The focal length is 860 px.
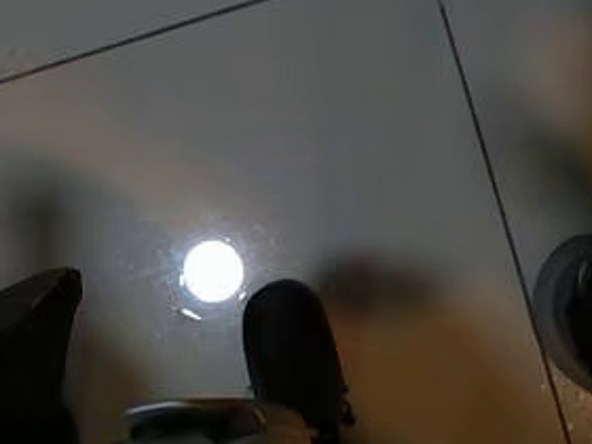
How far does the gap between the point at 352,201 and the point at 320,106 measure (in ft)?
0.25

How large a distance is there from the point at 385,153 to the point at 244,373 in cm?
20.0

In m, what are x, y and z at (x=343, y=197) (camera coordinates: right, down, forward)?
(0.036, -0.020, 0.661)

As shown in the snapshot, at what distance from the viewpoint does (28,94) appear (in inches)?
26.97

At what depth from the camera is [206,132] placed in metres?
0.67

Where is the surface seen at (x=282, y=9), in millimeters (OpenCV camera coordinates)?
(-11, -166, 658)

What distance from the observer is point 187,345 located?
67.9 centimetres

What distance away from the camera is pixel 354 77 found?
657 mm

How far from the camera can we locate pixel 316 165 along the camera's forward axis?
66.4 centimetres

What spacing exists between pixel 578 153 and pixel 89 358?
406mm

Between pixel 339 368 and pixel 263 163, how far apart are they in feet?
0.55

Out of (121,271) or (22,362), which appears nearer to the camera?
(22,362)

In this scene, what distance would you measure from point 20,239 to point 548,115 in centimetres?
42.6

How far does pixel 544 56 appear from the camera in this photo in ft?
2.10

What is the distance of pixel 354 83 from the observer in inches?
25.90

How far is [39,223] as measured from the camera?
2.253ft

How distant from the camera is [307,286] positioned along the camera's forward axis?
2.181 ft

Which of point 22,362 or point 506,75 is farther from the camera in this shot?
point 506,75

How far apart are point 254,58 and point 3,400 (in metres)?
0.60

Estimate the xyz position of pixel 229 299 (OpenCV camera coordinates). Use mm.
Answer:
(-52, 58, 665)
